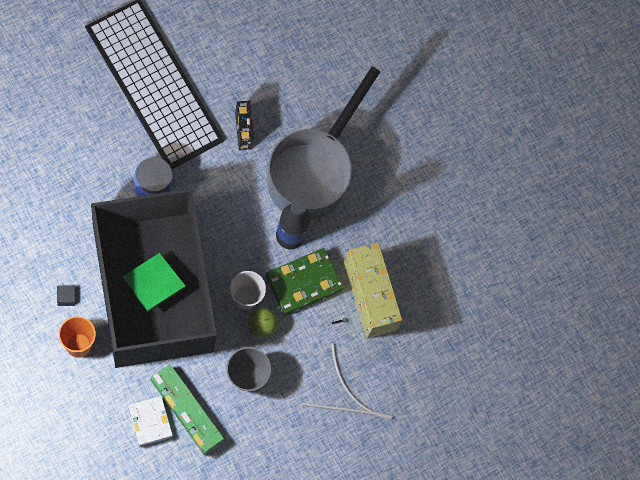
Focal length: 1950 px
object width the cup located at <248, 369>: 0.09 meters
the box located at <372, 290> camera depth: 3.91 meters
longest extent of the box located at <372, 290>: 0.18 meters
